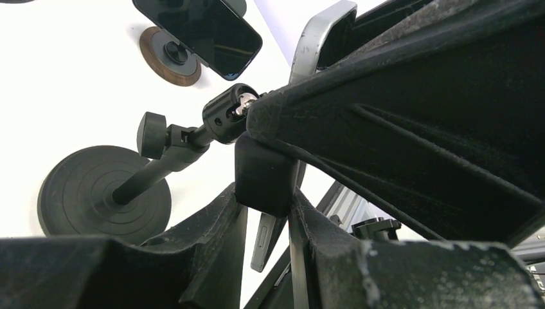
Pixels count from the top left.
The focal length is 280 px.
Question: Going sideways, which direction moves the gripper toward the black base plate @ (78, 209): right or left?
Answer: left

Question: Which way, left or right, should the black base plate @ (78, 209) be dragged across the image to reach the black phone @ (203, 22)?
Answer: right

